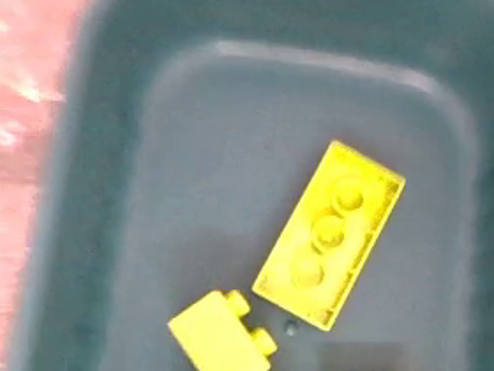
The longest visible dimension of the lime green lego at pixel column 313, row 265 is 6.4 cm.
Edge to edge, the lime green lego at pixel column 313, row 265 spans 3.2 cm.
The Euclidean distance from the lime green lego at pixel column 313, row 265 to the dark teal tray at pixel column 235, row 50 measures 8.9 cm.
